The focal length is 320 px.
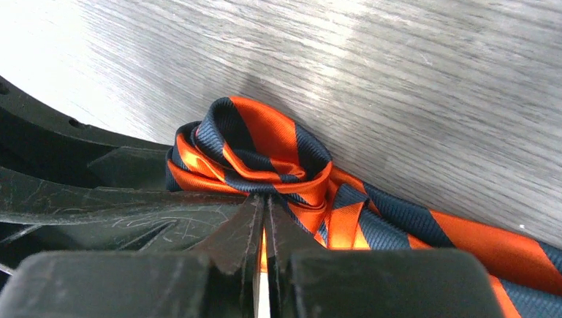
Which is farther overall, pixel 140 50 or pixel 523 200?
pixel 140 50

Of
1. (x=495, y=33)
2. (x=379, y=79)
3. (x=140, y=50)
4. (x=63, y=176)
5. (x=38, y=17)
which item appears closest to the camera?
(x=495, y=33)

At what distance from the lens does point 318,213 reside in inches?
5.21

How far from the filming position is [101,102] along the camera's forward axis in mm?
241

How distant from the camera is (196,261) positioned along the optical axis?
0.04 metres

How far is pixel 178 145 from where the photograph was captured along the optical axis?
13.7 cm

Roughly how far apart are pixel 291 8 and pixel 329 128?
0.161 ft

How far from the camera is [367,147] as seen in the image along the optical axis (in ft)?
0.42

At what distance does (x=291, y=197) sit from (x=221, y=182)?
0.099 feet

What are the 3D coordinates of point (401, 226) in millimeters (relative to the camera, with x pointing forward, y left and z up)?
(126, -47, -27)

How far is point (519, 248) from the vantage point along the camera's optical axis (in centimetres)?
10.8

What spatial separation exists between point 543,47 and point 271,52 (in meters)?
0.09

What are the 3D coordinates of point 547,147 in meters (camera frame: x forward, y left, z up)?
(0.095, -0.078, 0.003)

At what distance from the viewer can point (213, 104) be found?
0.13 meters

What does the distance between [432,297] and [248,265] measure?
5.1cm

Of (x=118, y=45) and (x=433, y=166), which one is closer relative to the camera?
(x=433, y=166)

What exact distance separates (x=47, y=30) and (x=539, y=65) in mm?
300

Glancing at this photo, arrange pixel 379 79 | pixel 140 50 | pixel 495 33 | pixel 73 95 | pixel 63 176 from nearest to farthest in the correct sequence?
pixel 495 33, pixel 379 79, pixel 63 176, pixel 140 50, pixel 73 95

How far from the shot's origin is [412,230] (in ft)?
0.41

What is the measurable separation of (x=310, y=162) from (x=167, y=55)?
0.10m

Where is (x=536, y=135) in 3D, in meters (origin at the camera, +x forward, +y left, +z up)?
(0.095, -0.075, 0.007)

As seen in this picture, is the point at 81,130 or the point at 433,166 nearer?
the point at 433,166

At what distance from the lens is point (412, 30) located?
0.10 meters
